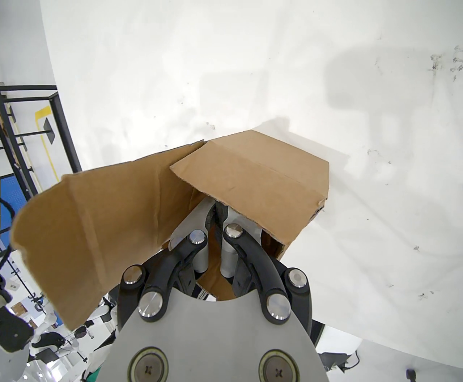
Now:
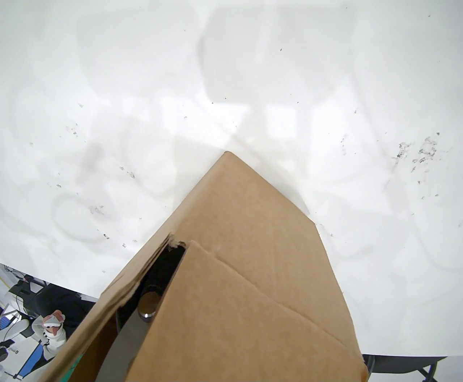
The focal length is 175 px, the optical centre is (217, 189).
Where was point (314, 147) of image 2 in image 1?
[352, 72]
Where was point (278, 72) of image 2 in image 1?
[315, 26]
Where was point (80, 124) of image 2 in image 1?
[195, 92]
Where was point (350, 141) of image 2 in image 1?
[383, 62]
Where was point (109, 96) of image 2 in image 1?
[213, 70]
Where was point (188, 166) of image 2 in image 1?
[258, 109]
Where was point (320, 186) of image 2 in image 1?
[365, 107]
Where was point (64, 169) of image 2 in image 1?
[181, 126]
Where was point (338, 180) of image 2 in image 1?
[381, 98]
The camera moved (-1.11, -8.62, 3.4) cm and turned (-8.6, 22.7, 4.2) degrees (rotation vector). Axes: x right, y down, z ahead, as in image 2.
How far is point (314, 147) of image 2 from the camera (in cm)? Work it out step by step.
In image 1: (352, 72)
Lens distortion: too large to triangulate
Estimated depth ≈ 9.5 cm
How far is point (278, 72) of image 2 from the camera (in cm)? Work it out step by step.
In image 1: (315, 26)
Lens distortion: too large to triangulate
Estimated depth ≈ 8.0 cm
